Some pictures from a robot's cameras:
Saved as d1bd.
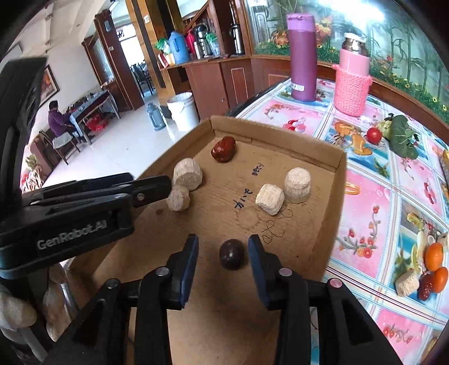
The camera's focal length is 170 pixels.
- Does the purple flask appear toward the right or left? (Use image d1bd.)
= right
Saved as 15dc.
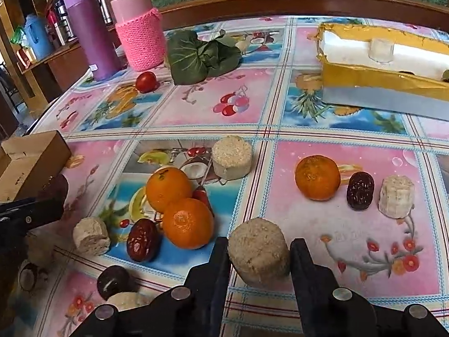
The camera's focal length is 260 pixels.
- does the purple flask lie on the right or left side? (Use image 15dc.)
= left
